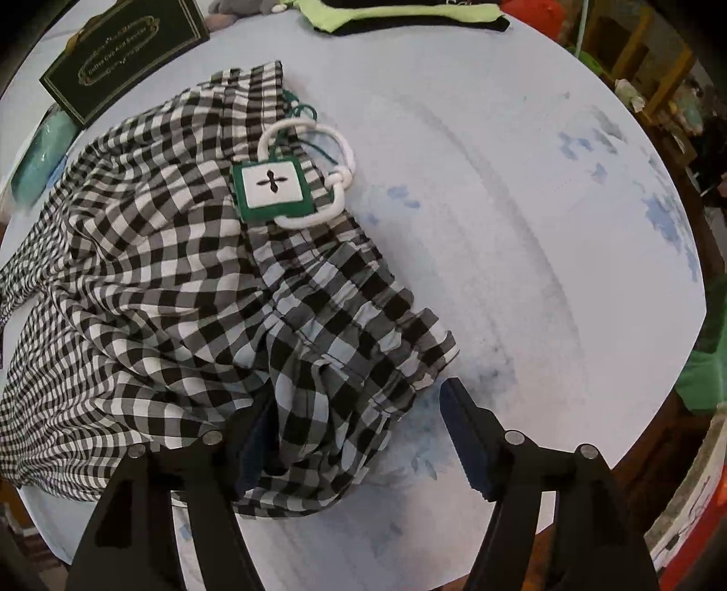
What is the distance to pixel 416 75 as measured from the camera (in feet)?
0.57

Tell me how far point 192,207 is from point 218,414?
0.10m

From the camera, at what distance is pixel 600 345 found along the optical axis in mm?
129

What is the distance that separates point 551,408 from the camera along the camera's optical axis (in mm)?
126

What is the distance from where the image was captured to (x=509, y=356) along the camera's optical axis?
5.23 inches

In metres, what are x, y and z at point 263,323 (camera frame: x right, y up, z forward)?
(-0.041, -0.005, 0.115)

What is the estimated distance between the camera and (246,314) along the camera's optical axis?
118 millimetres

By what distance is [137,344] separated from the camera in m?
0.10

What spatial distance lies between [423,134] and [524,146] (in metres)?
0.08

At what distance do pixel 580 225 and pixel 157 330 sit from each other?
258 millimetres

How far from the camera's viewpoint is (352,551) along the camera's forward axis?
0.12 meters

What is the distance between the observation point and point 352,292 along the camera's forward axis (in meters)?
0.12

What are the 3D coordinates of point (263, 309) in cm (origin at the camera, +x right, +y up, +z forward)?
(-4.3, 0.1, 12.0)

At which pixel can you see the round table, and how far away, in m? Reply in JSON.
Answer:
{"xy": [522, 237], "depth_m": 0.144}

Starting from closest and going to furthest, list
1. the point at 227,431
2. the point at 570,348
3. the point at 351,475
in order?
the point at 227,431, the point at 351,475, the point at 570,348

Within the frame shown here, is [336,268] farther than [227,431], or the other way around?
[336,268]

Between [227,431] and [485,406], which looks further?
[485,406]

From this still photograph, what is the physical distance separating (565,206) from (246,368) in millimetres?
216
